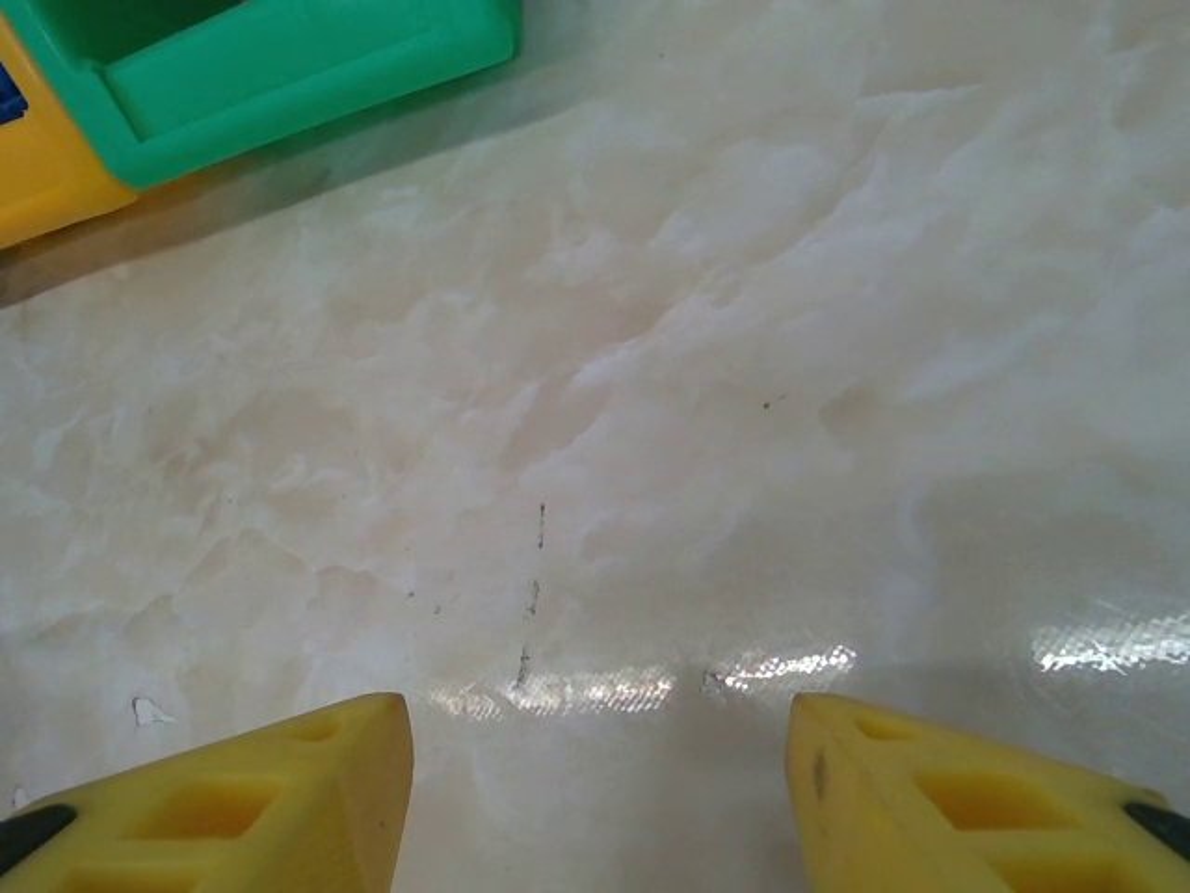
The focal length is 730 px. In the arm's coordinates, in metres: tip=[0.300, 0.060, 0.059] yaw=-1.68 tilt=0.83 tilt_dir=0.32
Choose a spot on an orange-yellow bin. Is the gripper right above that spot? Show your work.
Orange-yellow bin: at (28, 177)
Where the gripper would land: (707, 711)
Gap right in the picture ≈ -0.180 m
Gap up in the picture ≈ 0.143 m
Picture right, in the arm's axes = (cos(yaw), sin(yaw)) = (cos(-1.68), sin(-1.68)) = (-0.109, -0.994)
Picture up, in the arm's axes = (-sin(yaw), cos(yaw)) = (0.994, -0.109)
Move = gap right × picture right + gap up × picture up = -0.180 × (-0.109, -0.994) + 0.143 × (0.994, -0.109) = (0.162, 0.163) m
New position = tip + move = (0.300, 0.060) + (0.162, 0.163) = (0.462, 0.223) m
Distance to move = √(0.162² + 0.163²) = 0.230 m
Lined up (within 0.02 m)? 0.230 ≥ 0.02, so no
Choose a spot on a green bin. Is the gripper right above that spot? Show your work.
Green bin: at (298, 75)
Where the gripper would land: (707, 711)
Gap right in the picture ≈ -0.082 m
Gap up in the picture ≈ 0.144 m
Picture right, in the arm's axes = (cos(yaw), sin(yaw)) = (cos(-1.68), sin(-1.68)) = (-0.109, -0.994)
Picture up, in the arm's axes = (-sin(yaw), cos(yaw)) = (0.994, -0.109)
Move = gap right × picture right + gap up × picture up = -0.082 × (-0.109, -0.994) + 0.144 × (0.994, -0.109) = (0.152, 0.066) m
New position = tip + move = (0.300, 0.060) + (0.152, 0.066) = (0.452, 0.126) m
Distance to move = √(0.152² + 0.066²) = 0.166 m
Lined up (within 0.02 m)? 0.166 ≥ 0.02, so no
